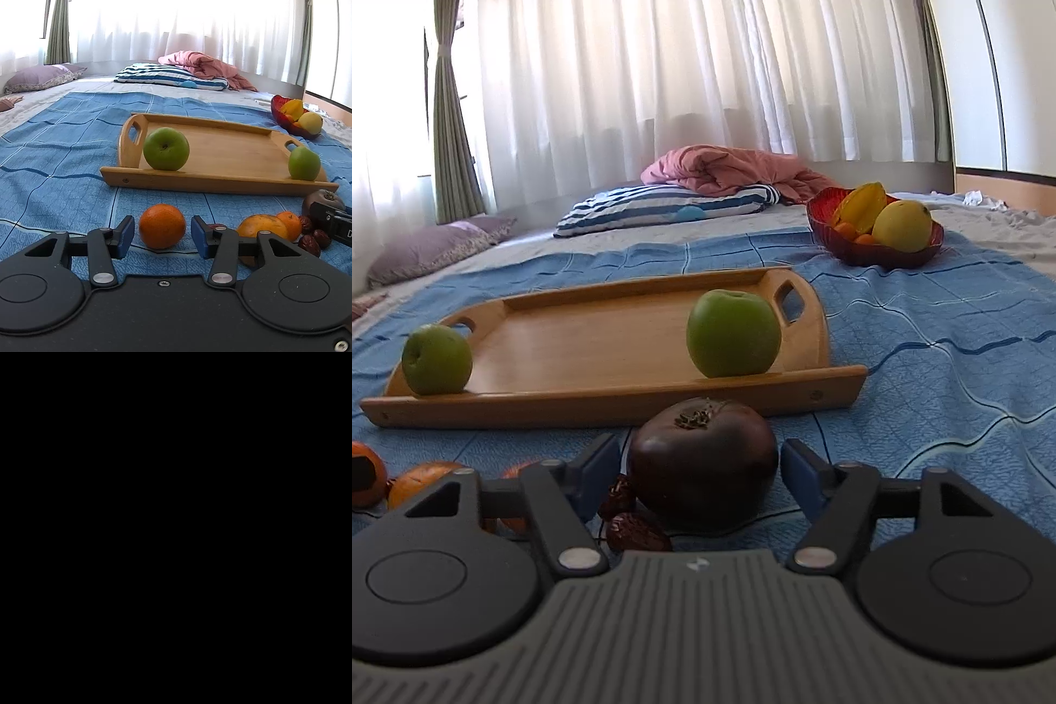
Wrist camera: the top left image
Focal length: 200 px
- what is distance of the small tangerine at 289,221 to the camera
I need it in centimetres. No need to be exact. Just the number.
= 18
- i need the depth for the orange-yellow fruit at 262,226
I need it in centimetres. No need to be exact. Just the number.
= 15
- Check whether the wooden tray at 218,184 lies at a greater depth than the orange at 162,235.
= yes
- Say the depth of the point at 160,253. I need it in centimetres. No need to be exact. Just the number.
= 17
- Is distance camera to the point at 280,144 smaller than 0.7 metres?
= yes
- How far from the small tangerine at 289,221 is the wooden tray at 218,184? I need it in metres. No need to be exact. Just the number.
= 0.10
